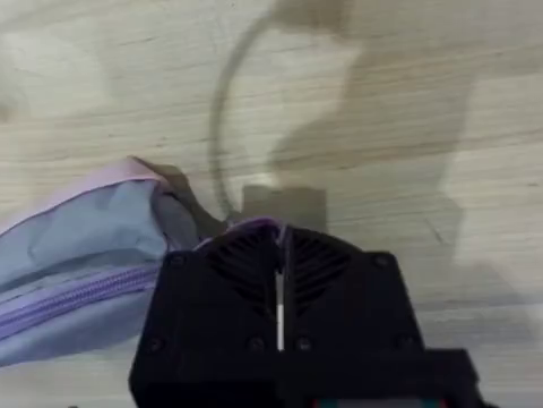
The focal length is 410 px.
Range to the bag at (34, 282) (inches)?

8.6 in

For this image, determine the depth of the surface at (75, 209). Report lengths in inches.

8.7 in

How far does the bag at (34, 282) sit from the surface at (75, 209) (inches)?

1.7 in

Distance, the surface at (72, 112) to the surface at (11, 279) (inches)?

3.7 in

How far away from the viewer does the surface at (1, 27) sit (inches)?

8.5 in

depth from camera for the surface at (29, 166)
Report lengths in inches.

9.4 in

